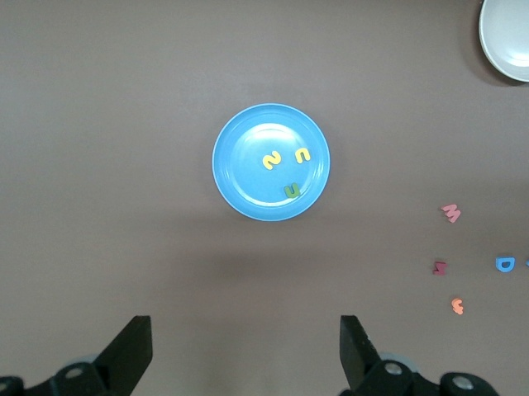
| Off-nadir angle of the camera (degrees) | 9 |
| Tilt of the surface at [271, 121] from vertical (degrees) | 75 |
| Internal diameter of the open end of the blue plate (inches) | 7 |
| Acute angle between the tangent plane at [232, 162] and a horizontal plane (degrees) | 16 |
